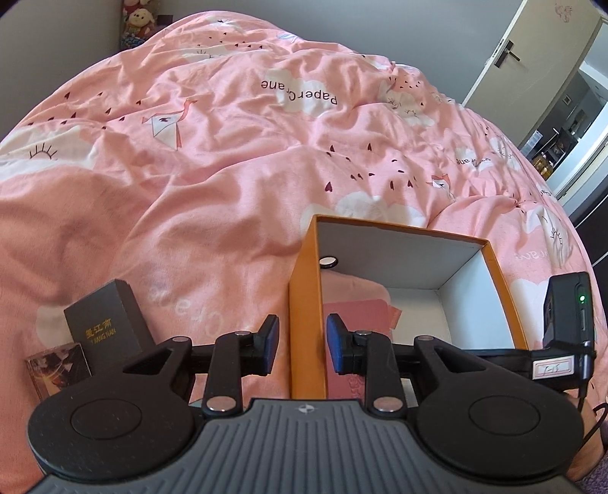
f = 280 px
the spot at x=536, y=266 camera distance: 12 in
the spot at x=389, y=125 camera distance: 22 in
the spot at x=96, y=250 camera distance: 9 in
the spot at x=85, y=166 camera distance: 10 in
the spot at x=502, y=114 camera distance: 64 in
